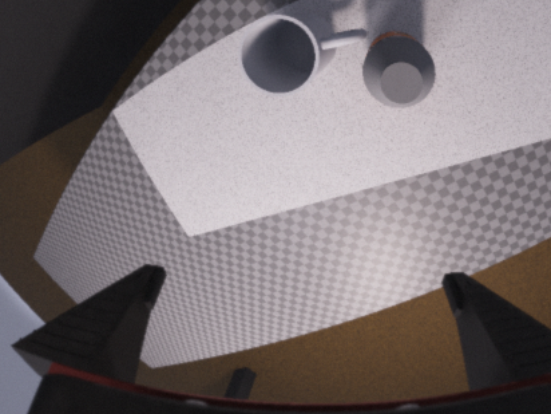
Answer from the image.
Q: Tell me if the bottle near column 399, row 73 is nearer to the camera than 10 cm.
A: nope
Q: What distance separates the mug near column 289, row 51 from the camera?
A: roughly 34.2 cm
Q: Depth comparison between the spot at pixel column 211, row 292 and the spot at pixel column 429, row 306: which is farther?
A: the spot at pixel column 429, row 306
